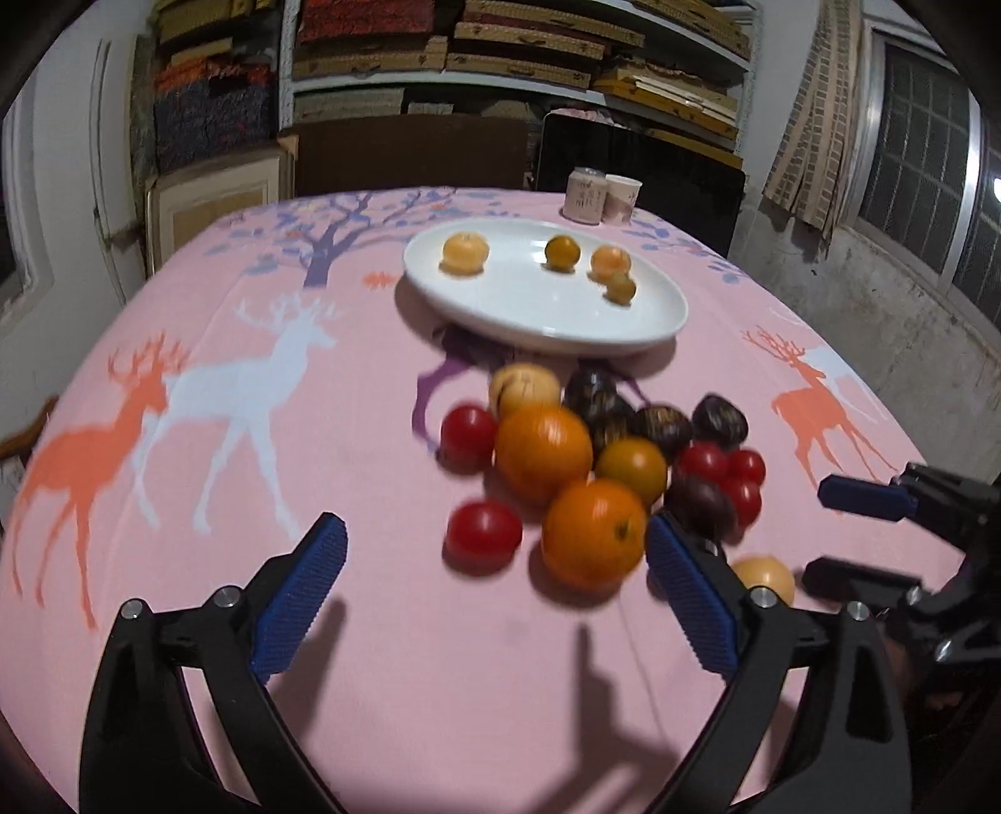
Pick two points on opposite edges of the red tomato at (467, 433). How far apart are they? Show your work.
True span ≈ 3.2 cm
Edges: (462, 467), (473, 404)
Span in the image = √((473 − 462)² + (467 − 404)²) = 64 px
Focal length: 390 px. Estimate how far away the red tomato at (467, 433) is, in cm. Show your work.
Distance = focal length × true span / span in the image = 390 × 3.2 / 64 = 19.5 cm
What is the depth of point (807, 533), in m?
0.182
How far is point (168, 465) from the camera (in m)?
0.160
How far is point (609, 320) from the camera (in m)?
0.317
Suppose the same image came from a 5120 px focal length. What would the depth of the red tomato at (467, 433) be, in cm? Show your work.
Distance = focal length × true span / span in the image = 5120 × 3.2 / 64 = 256.0 cm
